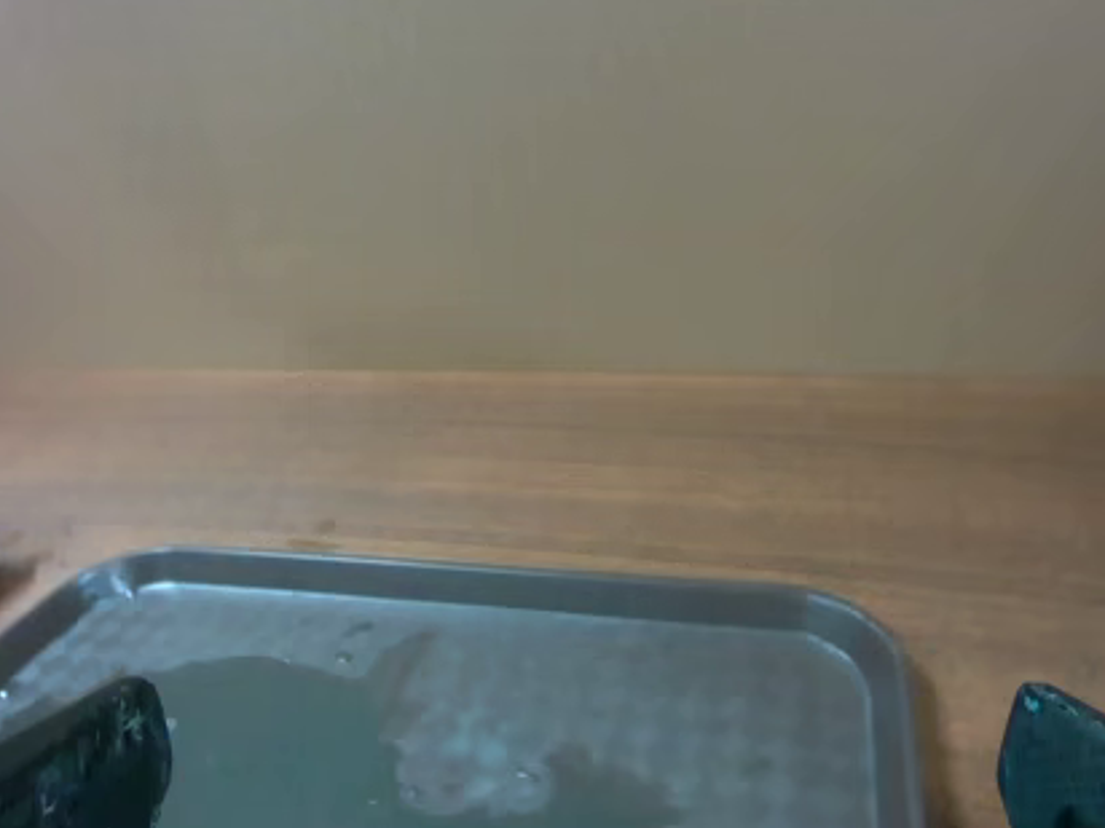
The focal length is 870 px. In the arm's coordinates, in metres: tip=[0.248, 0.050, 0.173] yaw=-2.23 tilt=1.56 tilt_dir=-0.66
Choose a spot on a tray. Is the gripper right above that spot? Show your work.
Tray: at (500, 727)
Spot straight below the gripper: below the image
Gap right in the image ≈ -0.053 m
Gap up in the image ≈ 0.181 m
Image right, in the arm's axes = (cos(yaw), sin(yaw)) = (cos(-2.23), sin(-2.23)) = (-0.612, -0.790)
Image up, in the arm's axes = (-sin(yaw), cos(yaw)) = (0.790, -0.612)
Move = gap right × image right + gap up × image up = -0.053 × (-0.612, -0.790) + 0.181 × (0.790, -0.612) = (0.175, -0.069) m
Goal = tip + move = (0.248, 0.050) + (0.175, -0.069) = (0.423, -0.019) m
Length of the move = √(0.175² + (-0.069)²) = 0.188 m
Lined up (within 0.02 m)? 0.188 ≥ 0.02, so no
